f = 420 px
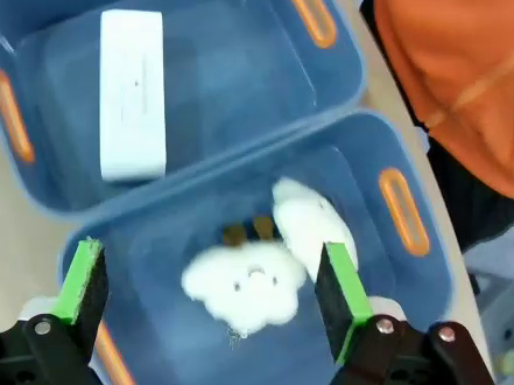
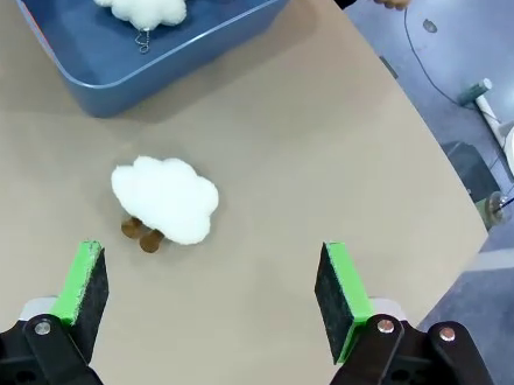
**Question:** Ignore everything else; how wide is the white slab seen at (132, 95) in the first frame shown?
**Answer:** Roughly 4.7 cm.

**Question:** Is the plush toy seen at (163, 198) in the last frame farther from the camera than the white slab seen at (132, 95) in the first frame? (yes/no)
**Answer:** Yes.

